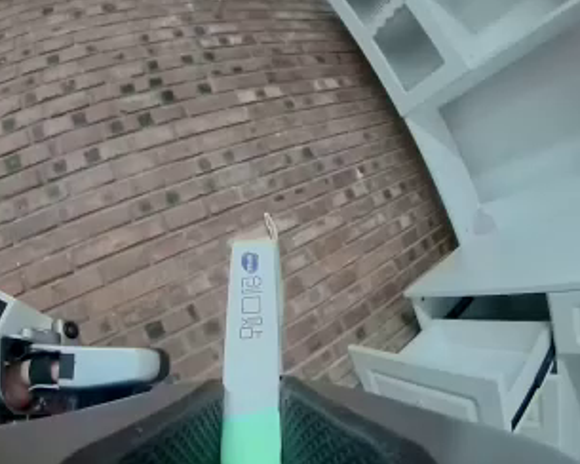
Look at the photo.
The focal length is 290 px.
Question: Who's closer to the camera, the box at [251, 318] or the surface at [381, 29]?
Answer: The box at [251, 318] is closer to the camera.

Question: What's the depth of the surface at [177, 242] in this frame?
Answer: The depth is 68.2 cm.

Question: Which lies at a shorter distance from the camera: the surface at [132, 350] or the surface at [333, 453]?
Answer: The surface at [333, 453] is the nearer one.

Question: Estimate how far from the lens the surface at [377, 419] is.
Answer: Approximately 7.4 cm.

Question: In this picture, how far from the camera is the surface at [270, 37]?
Answer: Close to 97.2 cm.

